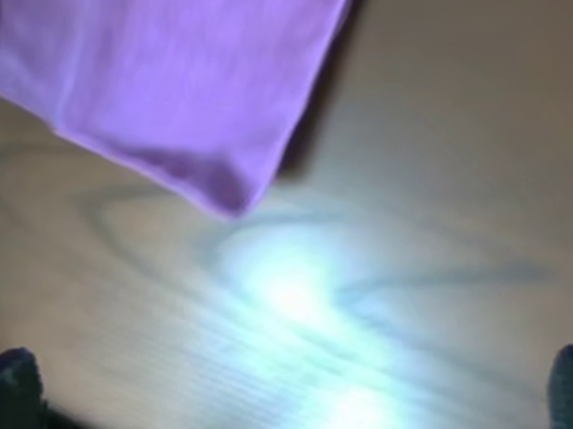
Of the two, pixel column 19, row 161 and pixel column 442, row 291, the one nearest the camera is pixel column 442, row 291.
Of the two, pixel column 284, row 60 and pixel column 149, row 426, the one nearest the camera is pixel column 284, row 60.
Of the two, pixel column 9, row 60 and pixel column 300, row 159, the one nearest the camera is pixel column 300, row 159.
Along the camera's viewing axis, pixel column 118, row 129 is 36.7 centimetres out.
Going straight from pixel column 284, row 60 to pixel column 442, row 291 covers 15.5 centimetres.
